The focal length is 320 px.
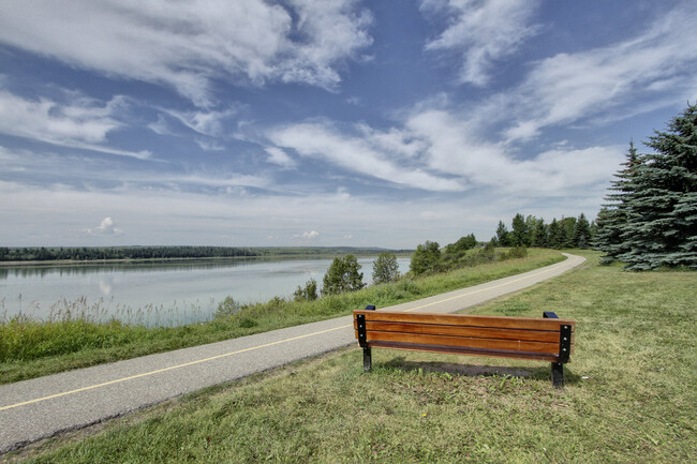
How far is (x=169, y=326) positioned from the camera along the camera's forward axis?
8180mm

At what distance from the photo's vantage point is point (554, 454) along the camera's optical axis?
2.50m

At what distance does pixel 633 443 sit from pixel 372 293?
9.96 meters

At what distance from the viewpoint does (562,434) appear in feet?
9.11

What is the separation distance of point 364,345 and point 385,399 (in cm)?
79

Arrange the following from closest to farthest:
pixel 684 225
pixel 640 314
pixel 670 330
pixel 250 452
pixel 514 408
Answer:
pixel 250 452
pixel 514 408
pixel 670 330
pixel 640 314
pixel 684 225

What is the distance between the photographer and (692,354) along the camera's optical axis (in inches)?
178

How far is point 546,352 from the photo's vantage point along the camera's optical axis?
353cm

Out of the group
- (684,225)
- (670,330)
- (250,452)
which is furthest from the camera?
(684,225)

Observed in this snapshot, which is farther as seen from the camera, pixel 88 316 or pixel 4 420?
pixel 88 316

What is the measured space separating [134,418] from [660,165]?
22.9 meters

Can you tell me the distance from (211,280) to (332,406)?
158 feet

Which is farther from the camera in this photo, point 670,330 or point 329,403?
point 670,330

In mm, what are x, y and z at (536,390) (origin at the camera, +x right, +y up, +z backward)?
(2136, -1801, -3666)

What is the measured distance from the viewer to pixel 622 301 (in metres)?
8.63

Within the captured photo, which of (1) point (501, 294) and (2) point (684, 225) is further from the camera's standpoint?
(2) point (684, 225)

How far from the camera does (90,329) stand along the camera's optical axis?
21.2 feet

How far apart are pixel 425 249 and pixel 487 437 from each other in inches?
2492

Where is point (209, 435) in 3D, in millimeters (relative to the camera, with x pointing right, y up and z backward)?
(-1247, -1830, -2900)

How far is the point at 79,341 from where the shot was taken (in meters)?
6.02

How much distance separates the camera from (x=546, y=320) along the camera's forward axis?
3.49 metres

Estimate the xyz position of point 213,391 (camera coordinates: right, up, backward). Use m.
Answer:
(-1.65, -1.96, -3.96)

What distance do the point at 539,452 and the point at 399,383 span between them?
1.69 meters
